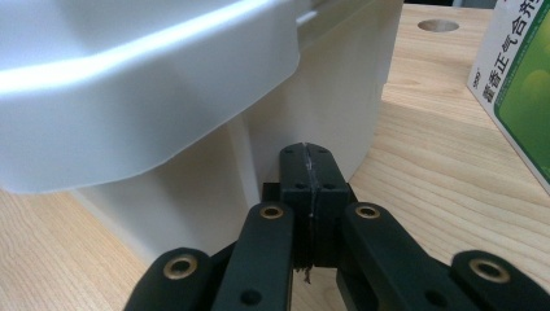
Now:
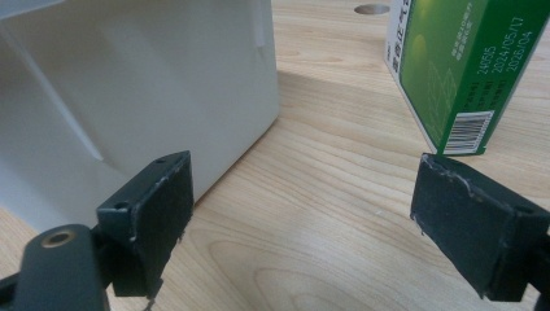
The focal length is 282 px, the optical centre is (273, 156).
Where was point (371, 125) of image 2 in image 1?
[471, 161]
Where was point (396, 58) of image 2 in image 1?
[490, 88]
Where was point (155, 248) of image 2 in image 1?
on the gripper
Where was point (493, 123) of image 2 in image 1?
out of view
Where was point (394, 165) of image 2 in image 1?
[510, 211]
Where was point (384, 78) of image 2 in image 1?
[471, 106]
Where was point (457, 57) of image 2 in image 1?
out of view
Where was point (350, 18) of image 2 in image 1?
[415, 35]
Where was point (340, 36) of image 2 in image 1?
[410, 56]
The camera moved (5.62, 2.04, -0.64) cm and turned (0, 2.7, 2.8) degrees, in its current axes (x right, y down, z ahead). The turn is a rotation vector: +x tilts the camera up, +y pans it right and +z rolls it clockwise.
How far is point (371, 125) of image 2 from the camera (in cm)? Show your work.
Match in image 1: (471, 161)
Lens distortion: small
With the camera's turn undone = (471, 161) rotated by (0, -2.7, -2.8) degrees = (452, 152)
Parallax in x = 452 − 371 = 81 px
Pixels from centre = 452 − 273 = 179 px
Depth = (focal length × move right − pixels from centre × move ahead) ÷ parallax = (282 × 5.62 − 179 × (-0.64)) ÷ 81 = (1584.84 − (-114.56)) ÷ 81 = 1699.4 ÷ 81 = 21.0 cm
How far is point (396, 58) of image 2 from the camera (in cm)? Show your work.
Match in image 1: (490, 88)
Lens distortion: small
With the camera's turn undone = (490, 88) rotated by (0, -2.7, -2.8) degrees = (466, 80)
Parallax in x = 466 − 396 = 70 px
Pixels from centre = 466 − 273 = 193 px
Depth = (focal length × move right − pixels from centre × move ahead) ÷ parallax = (282 × 5.62 − 193 × (-0.64)) ÷ 70 = (1584.84 − (-123.52)) ÷ 70 = 1708.36 ÷ 70 = 24.4 cm
